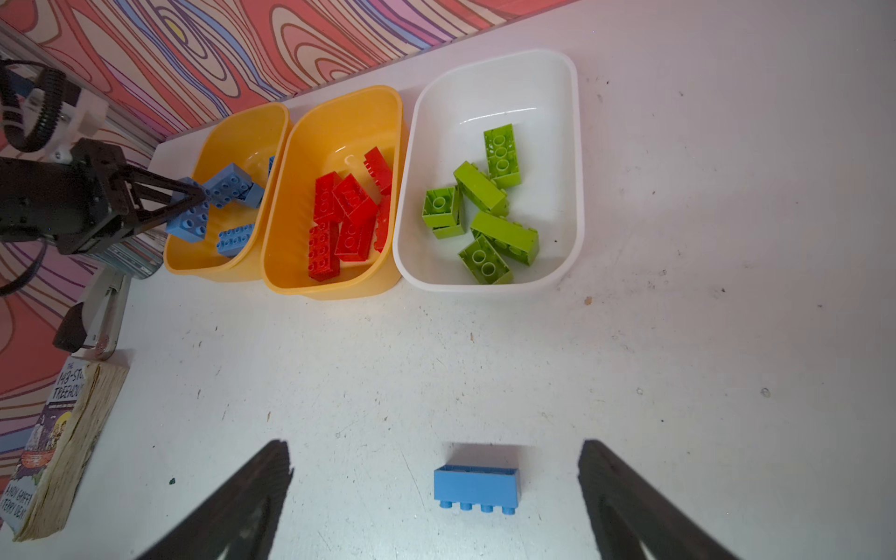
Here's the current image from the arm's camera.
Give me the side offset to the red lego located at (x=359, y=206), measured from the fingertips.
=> Left: 7.3 centimetres
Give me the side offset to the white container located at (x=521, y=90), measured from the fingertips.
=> Right: 10.6 centimetres
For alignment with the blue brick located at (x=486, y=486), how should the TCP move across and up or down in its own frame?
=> Right: 4.4 centimetres, then down: 14.9 centimetres
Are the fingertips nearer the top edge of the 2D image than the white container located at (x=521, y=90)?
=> No
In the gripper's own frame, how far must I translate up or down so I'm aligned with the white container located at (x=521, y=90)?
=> Up: 10.5 centimetres
